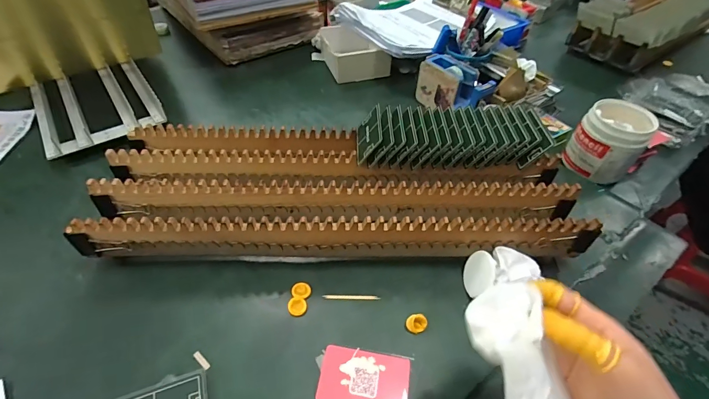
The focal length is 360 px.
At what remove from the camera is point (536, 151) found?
0.453 meters

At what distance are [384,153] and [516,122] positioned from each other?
7.11 inches

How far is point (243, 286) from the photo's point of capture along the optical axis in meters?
0.417

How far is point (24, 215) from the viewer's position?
0.474 m

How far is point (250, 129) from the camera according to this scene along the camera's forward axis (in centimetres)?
49.4

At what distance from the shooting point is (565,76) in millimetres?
936

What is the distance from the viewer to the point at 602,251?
0.464m

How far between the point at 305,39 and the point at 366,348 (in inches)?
27.38

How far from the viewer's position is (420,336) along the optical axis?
0.384 m

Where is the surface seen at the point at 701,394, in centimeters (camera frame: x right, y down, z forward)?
(102.9, 57.7, 106.5)

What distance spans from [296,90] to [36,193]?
0.440 meters

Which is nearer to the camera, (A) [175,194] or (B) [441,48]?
(A) [175,194]

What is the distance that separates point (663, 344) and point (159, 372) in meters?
1.487

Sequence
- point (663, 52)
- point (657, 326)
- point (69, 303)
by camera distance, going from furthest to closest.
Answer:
point (657, 326) > point (663, 52) > point (69, 303)

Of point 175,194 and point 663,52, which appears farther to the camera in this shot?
point 663,52

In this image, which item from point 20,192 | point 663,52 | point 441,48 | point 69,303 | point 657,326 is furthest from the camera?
point 657,326

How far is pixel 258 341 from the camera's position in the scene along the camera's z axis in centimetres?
37.0

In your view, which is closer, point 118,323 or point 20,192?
point 118,323

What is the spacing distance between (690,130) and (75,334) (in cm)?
95.1

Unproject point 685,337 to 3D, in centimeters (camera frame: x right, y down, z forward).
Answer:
(108.4, 45.2, 117.5)

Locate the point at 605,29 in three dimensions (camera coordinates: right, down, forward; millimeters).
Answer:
(569, -387, 815)

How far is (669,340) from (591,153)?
1050mm

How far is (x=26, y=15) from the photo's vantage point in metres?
0.621
